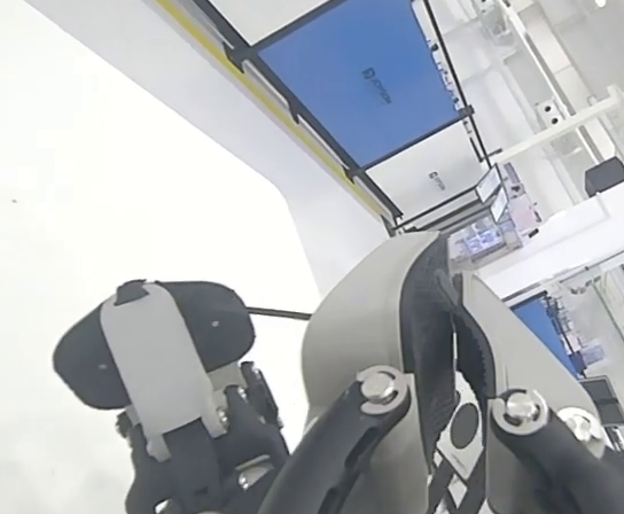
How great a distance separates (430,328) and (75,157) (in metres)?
0.428

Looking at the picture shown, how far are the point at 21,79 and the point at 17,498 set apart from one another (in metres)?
0.314

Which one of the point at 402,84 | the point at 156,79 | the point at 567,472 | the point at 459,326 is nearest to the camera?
the point at 567,472

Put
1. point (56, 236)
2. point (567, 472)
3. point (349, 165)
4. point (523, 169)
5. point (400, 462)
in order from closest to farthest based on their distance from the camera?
1. point (567, 472)
2. point (400, 462)
3. point (56, 236)
4. point (349, 165)
5. point (523, 169)

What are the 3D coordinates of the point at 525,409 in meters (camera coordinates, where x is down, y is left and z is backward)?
(0.027, -0.037, -0.082)

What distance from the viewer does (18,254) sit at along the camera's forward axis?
38.6 cm

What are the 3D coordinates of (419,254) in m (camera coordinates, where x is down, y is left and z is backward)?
(-0.001, -0.024, -0.114)

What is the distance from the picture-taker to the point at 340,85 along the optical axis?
3024 mm

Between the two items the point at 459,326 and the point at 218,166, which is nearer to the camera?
the point at 459,326

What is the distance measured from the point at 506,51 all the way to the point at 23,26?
5197mm

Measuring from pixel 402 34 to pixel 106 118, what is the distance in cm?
257.6

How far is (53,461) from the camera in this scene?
0.330 m

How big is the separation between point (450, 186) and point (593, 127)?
1906 millimetres

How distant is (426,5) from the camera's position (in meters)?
2.652

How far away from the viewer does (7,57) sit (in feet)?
1.537

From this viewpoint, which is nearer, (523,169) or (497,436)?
(497,436)

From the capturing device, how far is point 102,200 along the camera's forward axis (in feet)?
1.573

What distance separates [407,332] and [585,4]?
5.854 metres

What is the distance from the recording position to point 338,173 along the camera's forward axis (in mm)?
3498

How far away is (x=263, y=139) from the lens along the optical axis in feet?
8.885

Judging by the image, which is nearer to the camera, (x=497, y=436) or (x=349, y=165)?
(x=497, y=436)

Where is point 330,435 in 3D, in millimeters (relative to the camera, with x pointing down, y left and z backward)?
(30, -3, -87)

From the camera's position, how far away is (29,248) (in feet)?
1.294
